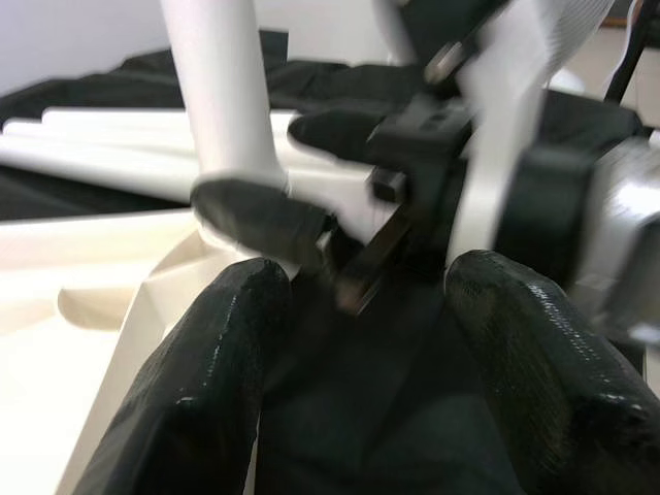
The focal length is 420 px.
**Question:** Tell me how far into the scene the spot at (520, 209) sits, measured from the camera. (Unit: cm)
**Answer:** 11.5 cm

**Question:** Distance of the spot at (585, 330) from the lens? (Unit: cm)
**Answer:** 6.3 cm

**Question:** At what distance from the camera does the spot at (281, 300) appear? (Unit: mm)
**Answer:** 96 mm

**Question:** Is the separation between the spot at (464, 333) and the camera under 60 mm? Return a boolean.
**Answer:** false

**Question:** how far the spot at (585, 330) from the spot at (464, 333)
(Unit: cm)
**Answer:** 3.1 cm

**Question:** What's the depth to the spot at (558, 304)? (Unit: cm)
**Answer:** 6.8 cm

